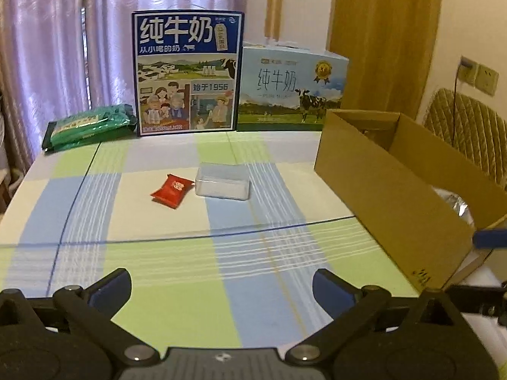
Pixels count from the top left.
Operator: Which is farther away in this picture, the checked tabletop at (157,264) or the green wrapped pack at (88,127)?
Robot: That would be the green wrapped pack.
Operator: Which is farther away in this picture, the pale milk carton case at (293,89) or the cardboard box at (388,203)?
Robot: That would be the pale milk carton case.
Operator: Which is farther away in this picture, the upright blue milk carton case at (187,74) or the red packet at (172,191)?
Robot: That would be the upright blue milk carton case.
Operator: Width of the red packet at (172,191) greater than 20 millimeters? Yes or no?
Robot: yes
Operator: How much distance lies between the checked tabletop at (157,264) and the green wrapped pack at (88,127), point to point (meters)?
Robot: Looks like 0.379 meters.
